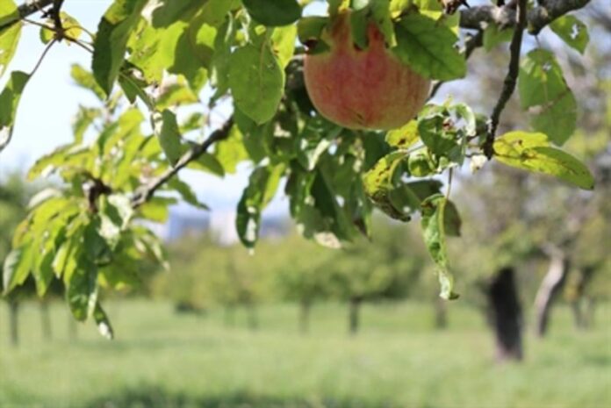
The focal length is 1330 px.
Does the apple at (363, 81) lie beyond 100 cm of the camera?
No

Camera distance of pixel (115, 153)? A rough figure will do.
Roughly 94 cm

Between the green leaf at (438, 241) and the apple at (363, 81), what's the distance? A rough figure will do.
Roughly 11 cm

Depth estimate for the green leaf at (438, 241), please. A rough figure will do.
Roughly 82 cm

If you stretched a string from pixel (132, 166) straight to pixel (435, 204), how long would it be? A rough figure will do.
Roughly 23 cm

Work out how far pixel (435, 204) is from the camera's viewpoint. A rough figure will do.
Roughly 83 cm

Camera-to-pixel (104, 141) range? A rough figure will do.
Roughly 93 cm

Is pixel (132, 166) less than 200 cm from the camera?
Yes

